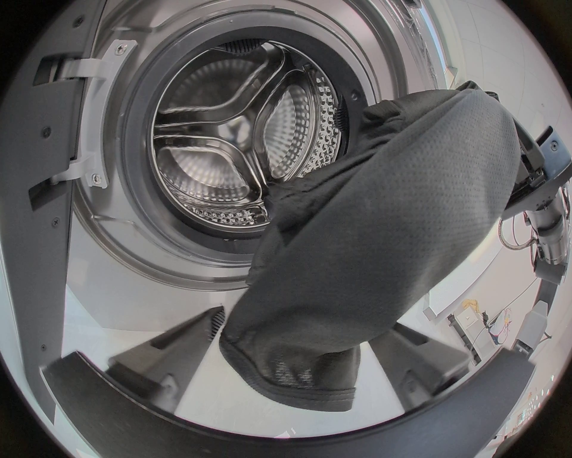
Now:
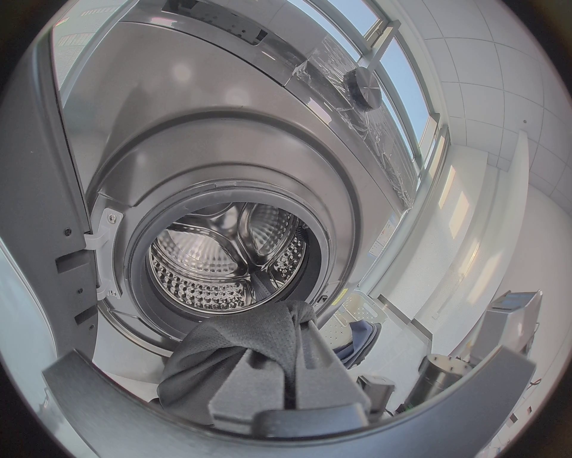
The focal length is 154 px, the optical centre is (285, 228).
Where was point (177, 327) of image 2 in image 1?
[187, 237]
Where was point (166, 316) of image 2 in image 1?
[172, 222]
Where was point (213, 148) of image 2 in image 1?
out of view
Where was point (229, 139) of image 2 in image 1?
out of view
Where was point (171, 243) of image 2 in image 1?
[174, 163]
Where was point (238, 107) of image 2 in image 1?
out of view
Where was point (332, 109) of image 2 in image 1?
out of view
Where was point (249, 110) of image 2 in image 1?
out of view
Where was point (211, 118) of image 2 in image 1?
out of view
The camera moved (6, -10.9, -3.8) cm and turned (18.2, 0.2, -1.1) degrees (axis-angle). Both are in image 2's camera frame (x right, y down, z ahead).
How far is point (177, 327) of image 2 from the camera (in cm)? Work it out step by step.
Match in image 1: (187, 237)
Lens distortion: too large to triangulate
Depth ≈ 20.8 cm
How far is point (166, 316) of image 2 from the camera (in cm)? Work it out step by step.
Match in image 1: (172, 222)
Lens distortion: too large to triangulate
Depth ≈ 20.2 cm
